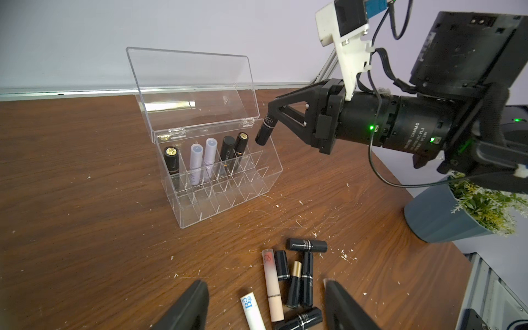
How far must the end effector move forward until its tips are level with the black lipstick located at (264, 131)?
227 mm
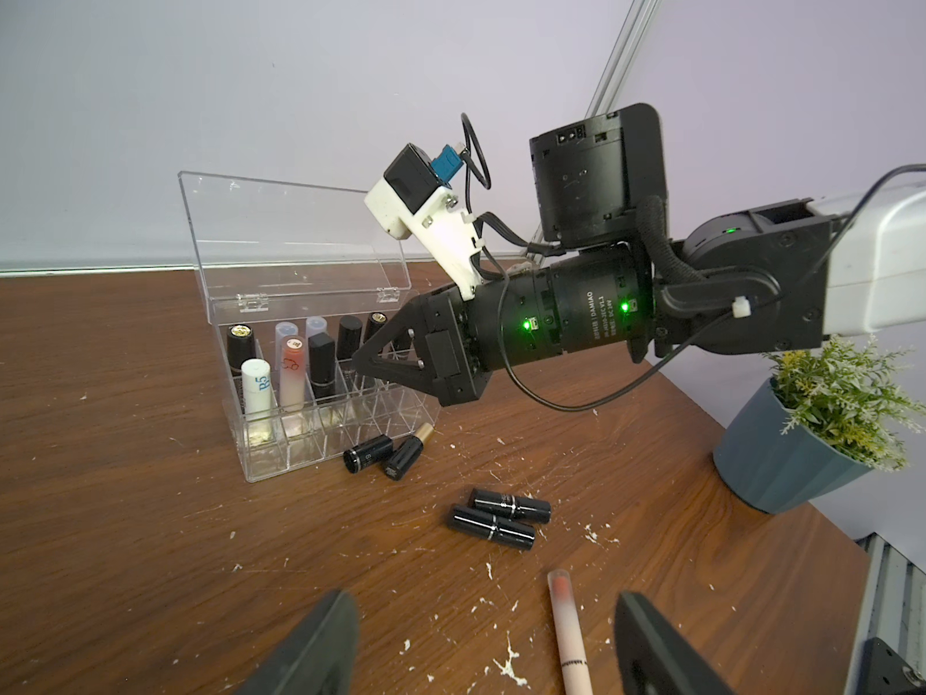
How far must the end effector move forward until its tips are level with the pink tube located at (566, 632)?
120 mm
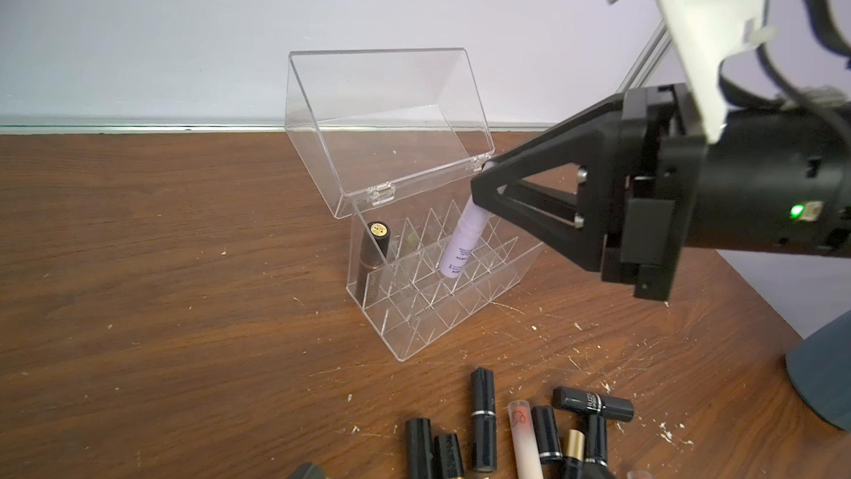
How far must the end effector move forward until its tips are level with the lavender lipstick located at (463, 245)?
149 mm
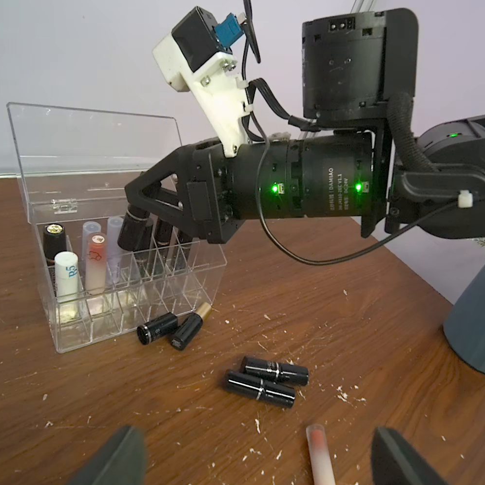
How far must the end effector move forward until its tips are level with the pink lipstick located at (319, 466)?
125 mm
